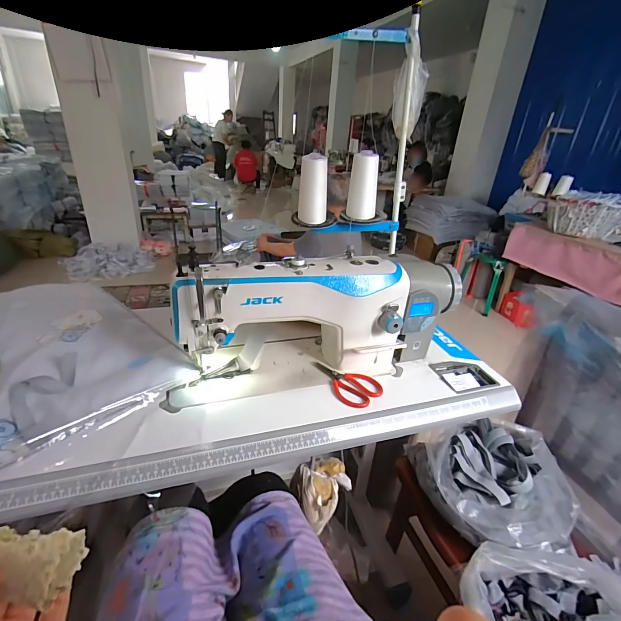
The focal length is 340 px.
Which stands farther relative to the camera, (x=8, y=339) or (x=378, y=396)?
(x=8, y=339)

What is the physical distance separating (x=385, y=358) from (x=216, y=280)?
405 millimetres

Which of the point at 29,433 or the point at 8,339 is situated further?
the point at 8,339

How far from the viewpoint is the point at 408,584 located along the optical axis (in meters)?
0.976

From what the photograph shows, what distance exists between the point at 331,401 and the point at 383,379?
138 millimetres

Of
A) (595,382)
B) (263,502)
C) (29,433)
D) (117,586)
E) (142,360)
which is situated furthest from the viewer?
(595,382)

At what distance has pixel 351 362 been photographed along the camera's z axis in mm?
720

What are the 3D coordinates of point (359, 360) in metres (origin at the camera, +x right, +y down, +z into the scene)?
(0.103, 0.106, 0.723)

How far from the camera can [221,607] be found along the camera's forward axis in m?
0.491

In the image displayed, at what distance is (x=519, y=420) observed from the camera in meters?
0.964

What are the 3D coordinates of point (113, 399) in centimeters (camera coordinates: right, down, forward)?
(-34.7, 15.7, 60.1)

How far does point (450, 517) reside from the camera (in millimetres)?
725

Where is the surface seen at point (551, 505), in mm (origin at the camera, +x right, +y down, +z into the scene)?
(488, 394, 689)

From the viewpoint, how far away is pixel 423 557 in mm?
910

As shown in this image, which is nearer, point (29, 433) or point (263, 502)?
point (29, 433)

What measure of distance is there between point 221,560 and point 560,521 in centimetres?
65.2

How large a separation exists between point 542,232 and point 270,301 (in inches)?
90.27

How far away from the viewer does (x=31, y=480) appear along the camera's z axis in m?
0.475

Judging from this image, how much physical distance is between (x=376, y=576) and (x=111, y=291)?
115.6 cm

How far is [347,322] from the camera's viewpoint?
670mm

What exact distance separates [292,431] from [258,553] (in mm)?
194

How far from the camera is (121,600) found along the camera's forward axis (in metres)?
0.437

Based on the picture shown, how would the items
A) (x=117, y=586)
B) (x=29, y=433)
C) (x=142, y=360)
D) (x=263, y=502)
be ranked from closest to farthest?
(x=117, y=586) < (x=29, y=433) < (x=263, y=502) < (x=142, y=360)
